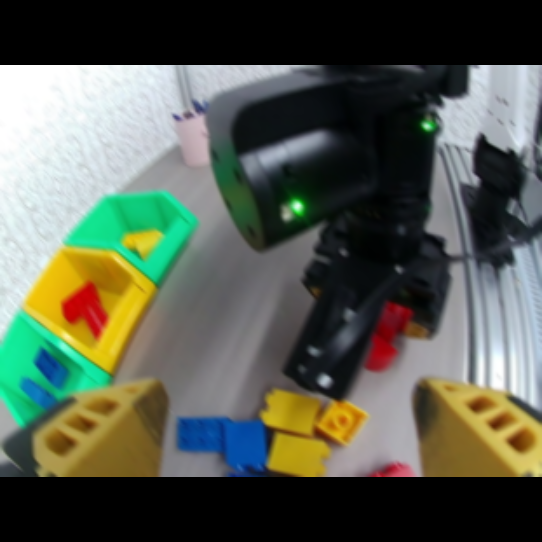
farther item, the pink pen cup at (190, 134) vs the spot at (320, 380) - the pink pen cup at (190, 134)
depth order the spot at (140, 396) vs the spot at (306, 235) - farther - the spot at (306, 235)
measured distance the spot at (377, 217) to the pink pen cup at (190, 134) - 51.6 cm
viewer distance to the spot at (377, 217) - 15.5 cm
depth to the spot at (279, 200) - 9.8 cm
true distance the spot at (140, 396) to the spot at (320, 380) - 10.4 cm
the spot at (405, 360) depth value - 24.3 cm
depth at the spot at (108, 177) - 56.4 cm
